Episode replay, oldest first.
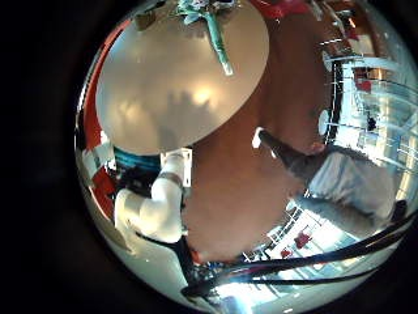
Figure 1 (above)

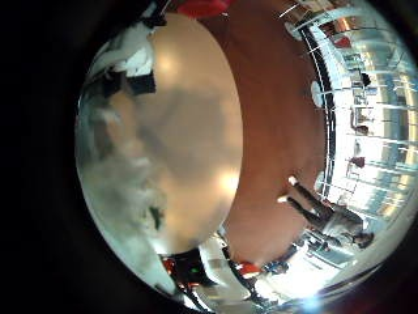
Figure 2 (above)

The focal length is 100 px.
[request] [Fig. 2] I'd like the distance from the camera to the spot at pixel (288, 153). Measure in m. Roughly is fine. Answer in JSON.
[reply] {"estimate_m": 1.49}
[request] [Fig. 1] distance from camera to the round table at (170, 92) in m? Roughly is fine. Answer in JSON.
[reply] {"estimate_m": 0.23}
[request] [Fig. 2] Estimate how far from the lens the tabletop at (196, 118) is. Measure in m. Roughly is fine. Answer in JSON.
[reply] {"estimate_m": 0.18}
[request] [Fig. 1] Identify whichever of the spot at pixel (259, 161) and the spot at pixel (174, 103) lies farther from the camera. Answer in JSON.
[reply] {"estimate": "spot at pixel (259, 161)"}
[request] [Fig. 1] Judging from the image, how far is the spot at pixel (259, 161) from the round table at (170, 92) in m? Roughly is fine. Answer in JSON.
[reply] {"estimate_m": 1.36}
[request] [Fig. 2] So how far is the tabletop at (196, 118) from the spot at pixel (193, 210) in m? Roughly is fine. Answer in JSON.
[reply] {"estimate_m": 0.22}
